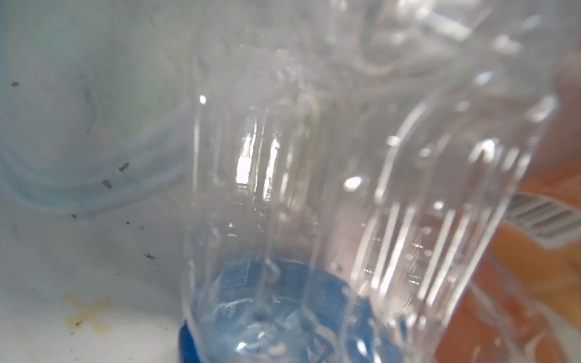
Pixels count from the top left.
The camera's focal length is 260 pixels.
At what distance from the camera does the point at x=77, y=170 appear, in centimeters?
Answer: 9.3
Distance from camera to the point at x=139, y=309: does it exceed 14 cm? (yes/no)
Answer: no
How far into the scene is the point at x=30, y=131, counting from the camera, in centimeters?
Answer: 8.9
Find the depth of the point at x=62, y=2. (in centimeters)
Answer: 8.4
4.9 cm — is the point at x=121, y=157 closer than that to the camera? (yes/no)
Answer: no
